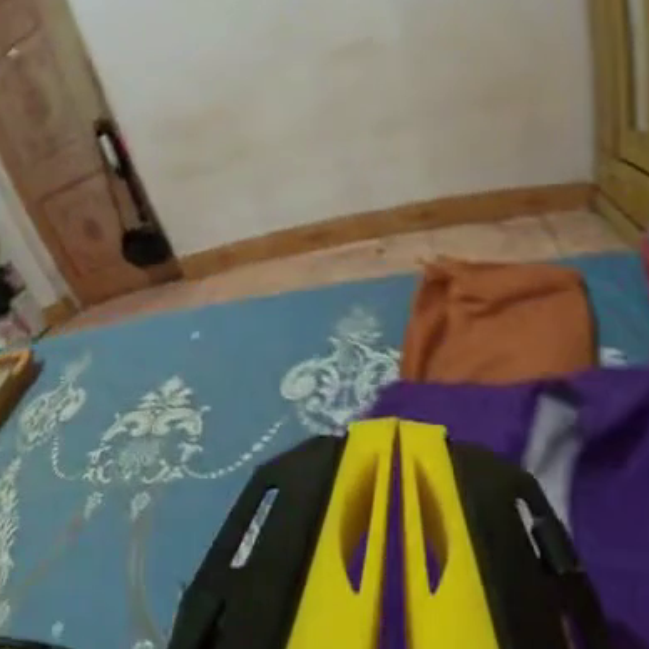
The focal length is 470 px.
Give me the depth of the surface at [407, 363]. Use metres. Number only. 0.72
So how much further back is the surface at [171, 134] than the surface at [132, 340], then, in metres? Number only. 1.37
Is the surface at [99, 313] or is the surface at [14, 362] the farther one from the camera? surface at [99, 313]
Estimate the camera's range to the surface at [56, 231]. Use metres. Number only. 3.04
